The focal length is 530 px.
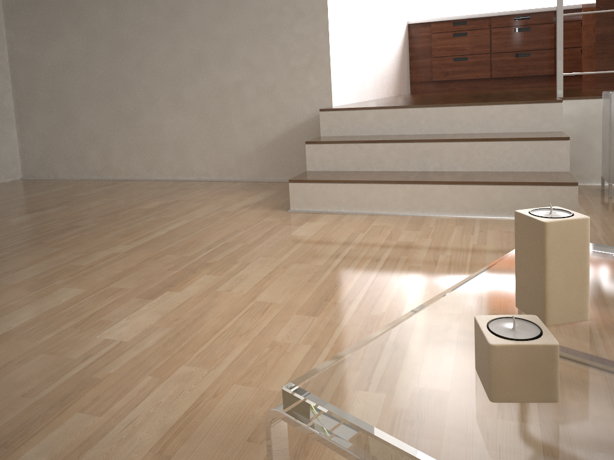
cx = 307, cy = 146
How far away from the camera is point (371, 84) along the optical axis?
4.07 m

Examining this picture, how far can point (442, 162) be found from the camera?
243 cm

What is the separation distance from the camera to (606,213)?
2121mm

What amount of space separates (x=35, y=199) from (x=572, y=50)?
195 inches

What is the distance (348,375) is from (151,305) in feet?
3.27

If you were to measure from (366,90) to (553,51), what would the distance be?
8.40 feet

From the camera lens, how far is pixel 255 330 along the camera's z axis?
1.25 m

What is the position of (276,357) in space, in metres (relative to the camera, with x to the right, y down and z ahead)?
(-0.07, 0.45, 1.12)

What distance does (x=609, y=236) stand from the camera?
5.96 feet

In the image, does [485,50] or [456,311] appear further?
[485,50]

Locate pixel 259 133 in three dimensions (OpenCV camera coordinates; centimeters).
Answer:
(-30, -8, 328)

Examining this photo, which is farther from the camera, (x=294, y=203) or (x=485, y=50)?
(x=485, y=50)

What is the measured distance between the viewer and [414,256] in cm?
173

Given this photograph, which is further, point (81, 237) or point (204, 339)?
point (81, 237)

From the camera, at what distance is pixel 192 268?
1.72m

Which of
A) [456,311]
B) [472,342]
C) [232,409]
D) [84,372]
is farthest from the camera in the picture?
[84,372]

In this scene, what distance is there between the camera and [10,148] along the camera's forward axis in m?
3.91

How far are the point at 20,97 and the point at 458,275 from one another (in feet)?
11.7

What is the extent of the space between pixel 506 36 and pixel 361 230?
416 cm

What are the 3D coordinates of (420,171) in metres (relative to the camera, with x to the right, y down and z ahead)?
(0.53, 0.12, 2.46)

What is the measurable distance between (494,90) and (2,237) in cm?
422

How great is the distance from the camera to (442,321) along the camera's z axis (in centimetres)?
69

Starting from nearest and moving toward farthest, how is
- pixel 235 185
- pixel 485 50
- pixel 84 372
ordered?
pixel 84 372 → pixel 235 185 → pixel 485 50
